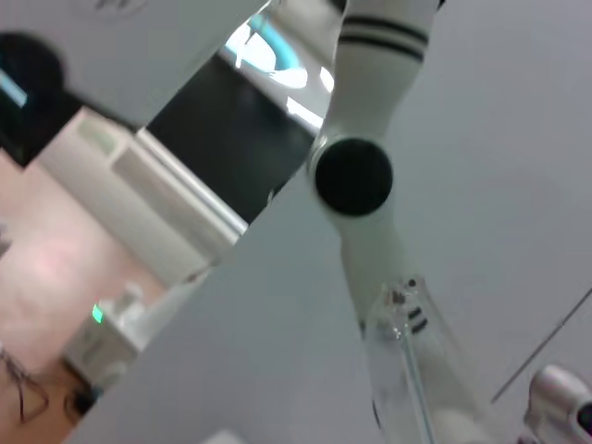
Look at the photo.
I want to know how far the surface at (198, 237) is from the camera. (Unit: mm) Reply in plain English.
Answer: 4462mm from the camera.
Is the surface at (318, 413) out past 390mm from the camera? True or false?
Answer: true
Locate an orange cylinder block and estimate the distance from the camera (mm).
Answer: I don't see an orange cylinder block.
Give the pixel coordinates of a black round joint.
Answer: (351, 177)
